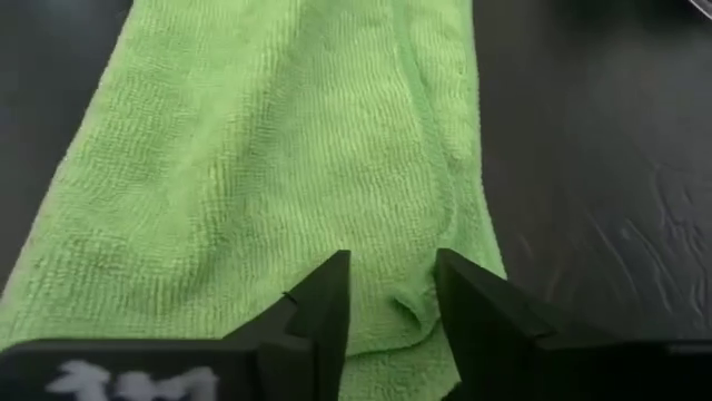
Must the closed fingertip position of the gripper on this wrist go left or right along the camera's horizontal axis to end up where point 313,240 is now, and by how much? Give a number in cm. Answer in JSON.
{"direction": "left", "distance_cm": 2.6}

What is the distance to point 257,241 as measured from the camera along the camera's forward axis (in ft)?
0.405

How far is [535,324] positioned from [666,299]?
0.343 feet

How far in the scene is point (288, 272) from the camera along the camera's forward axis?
119 millimetres

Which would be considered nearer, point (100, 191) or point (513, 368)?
point (513, 368)

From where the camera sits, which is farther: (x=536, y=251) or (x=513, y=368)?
(x=536, y=251)

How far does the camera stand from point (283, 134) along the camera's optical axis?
0.454 feet

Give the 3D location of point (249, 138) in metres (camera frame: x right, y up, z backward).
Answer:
(-0.039, 0.023, -0.129)

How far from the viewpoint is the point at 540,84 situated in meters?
0.166

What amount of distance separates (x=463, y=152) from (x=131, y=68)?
0.434 feet

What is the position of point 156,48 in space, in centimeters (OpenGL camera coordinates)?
(-8.2, 6.2, -14.5)

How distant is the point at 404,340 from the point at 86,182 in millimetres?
116

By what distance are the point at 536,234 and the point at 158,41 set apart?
16.9 cm

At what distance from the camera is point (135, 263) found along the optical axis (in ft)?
0.369

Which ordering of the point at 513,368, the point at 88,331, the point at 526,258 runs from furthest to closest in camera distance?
the point at 526,258
the point at 88,331
the point at 513,368

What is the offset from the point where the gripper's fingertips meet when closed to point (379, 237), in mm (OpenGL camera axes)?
(-3, 6, -15)

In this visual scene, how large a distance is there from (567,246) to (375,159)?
0.261 ft

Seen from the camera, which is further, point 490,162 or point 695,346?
point 490,162

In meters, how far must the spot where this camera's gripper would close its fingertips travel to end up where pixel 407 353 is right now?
0.031

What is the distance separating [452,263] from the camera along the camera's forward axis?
3.70 inches

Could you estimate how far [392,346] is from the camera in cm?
11.3

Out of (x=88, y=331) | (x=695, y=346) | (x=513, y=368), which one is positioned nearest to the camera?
(x=695, y=346)

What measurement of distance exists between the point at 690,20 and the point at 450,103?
0.490ft

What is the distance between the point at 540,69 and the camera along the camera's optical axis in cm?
16.9

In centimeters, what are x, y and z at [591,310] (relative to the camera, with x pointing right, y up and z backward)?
(8.2, -3.8, -12.6)

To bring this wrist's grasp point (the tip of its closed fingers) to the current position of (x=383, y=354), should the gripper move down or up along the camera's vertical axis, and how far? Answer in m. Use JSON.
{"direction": "down", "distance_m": 0.030}

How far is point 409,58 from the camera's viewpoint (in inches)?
6.25
